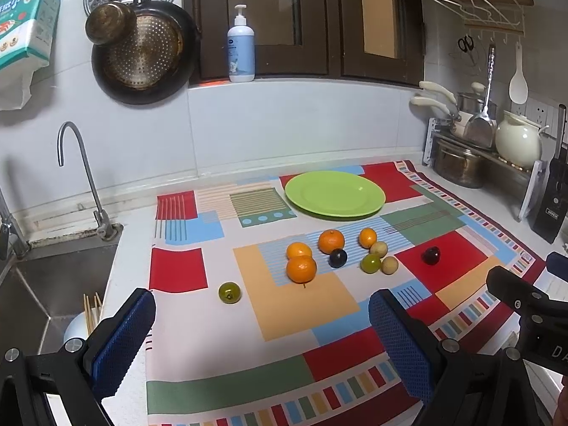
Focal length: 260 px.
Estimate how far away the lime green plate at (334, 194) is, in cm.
55.6
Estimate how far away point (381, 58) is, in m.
0.604
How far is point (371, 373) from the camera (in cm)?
21.4
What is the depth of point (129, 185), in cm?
53.7
